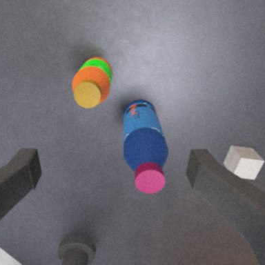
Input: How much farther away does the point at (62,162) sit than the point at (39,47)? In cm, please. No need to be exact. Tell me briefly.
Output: Close to 10 centimeters.
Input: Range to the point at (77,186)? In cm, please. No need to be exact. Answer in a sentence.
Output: It's about 44 centimeters away.
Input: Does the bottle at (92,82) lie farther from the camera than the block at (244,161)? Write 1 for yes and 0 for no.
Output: 0
